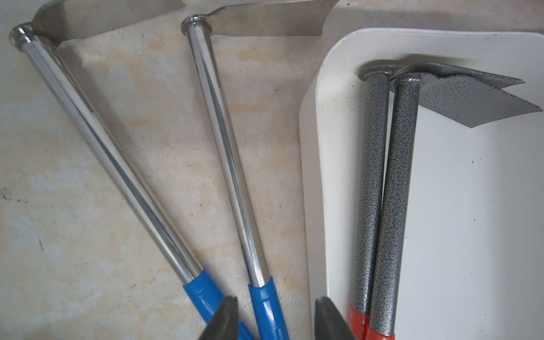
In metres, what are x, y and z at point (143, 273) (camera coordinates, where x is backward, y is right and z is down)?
(-0.225, -0.126, 0.095)

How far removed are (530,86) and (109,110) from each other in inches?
16.69

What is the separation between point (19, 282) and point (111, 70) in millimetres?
199

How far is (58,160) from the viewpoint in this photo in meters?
0.21

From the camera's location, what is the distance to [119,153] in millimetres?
199

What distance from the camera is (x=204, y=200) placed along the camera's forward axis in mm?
235

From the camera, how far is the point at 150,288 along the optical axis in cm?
22.7

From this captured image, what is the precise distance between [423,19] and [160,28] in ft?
0.95

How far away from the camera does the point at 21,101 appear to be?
0.20m

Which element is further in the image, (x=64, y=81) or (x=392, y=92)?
(x=392, y=92)

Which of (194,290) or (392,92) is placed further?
(392,92)

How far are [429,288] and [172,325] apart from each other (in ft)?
0.94

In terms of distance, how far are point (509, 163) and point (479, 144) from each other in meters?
0.05

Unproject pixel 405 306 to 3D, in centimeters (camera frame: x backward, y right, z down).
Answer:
(-27.2, 15.2, 14.6)

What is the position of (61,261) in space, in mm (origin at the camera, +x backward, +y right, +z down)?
(-212, -195, 79)

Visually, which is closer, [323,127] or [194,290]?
[194,290]

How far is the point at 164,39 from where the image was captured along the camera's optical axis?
0.22 meters

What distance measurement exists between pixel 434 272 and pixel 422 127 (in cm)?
15.8

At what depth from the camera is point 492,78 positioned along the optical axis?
0.20 m

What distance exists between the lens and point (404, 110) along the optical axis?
22.6 cm

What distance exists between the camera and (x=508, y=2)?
29.1 cm
